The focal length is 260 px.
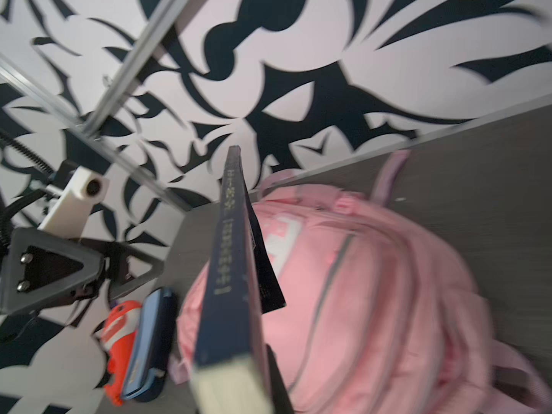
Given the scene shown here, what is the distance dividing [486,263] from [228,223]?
35.8cm

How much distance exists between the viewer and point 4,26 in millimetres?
523

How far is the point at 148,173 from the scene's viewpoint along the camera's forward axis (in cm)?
86.2

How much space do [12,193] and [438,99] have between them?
0.97 meters

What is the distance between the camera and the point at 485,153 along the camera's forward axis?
40.2 centimetres

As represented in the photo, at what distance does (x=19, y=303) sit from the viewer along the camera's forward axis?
7.08 inches

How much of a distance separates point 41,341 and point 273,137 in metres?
0.77

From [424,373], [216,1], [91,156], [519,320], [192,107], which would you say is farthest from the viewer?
[91,156]

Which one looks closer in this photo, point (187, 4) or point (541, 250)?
point (541, 250)

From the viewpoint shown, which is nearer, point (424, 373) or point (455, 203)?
point (424, 373)

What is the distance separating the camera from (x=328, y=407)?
27.3 centimetres

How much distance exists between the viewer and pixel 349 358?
28.2 centimetres

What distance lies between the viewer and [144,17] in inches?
17.81

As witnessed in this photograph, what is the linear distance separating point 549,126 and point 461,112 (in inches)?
4.33

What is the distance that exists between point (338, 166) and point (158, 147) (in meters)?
0.52

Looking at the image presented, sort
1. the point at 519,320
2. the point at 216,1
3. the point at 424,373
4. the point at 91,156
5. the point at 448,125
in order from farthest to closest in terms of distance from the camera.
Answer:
1. the point at 91,156
2. the point at 448,125
3. the point at 216,1
4. the point at 519,320
5. the point at 424,373

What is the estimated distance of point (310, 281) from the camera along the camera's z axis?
0.36 meters

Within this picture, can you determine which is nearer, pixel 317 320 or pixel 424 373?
pixel 424 373

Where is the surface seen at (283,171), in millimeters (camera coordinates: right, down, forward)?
(13, -85, 681)

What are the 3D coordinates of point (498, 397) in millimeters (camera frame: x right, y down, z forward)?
(204, 165, 264)

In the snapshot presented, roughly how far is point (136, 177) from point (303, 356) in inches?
31.11

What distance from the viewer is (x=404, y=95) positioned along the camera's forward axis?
18.29 inches

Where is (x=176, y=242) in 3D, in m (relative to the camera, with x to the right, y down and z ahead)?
(-0.346, 0.117, 0.852)
